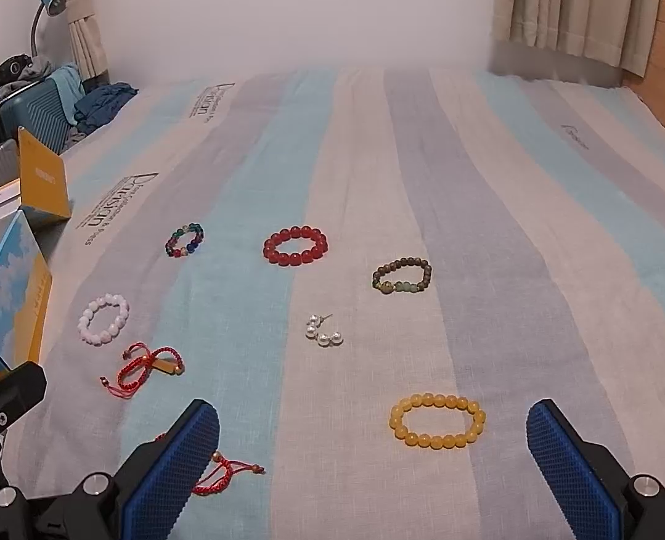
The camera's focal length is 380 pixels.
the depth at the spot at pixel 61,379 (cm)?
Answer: 31.5 centimetres
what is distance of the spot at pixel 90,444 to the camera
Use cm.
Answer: 26.4 centimetres
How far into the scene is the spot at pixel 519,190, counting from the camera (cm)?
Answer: 55.5 centimetres
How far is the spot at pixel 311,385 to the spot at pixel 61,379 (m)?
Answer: 0.274 metres
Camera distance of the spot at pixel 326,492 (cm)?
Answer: 23.7 centimetres
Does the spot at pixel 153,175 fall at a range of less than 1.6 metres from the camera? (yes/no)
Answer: yes
